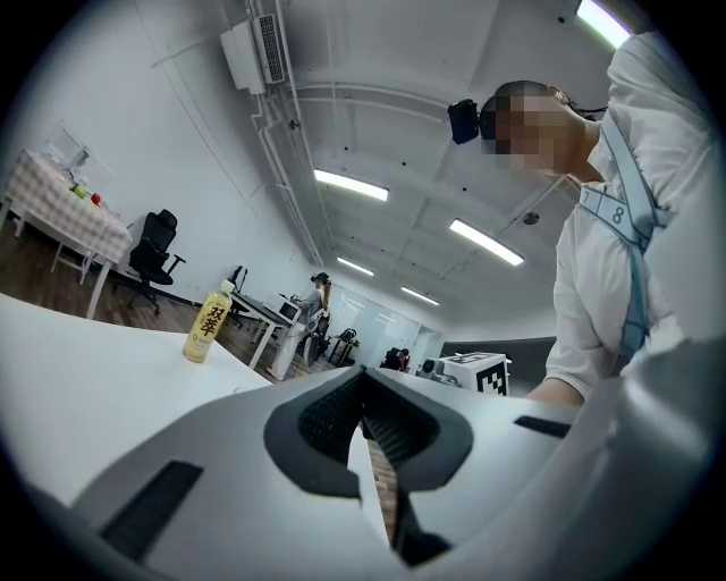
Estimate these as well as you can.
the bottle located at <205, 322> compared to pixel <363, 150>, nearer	bottle located at <205, 322>
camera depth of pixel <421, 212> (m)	3.15
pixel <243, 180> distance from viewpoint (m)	2.32
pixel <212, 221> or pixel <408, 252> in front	pixel <212, 221>
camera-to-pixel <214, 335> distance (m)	0.33
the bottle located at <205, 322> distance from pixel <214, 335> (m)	0.04
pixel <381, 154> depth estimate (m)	2.37
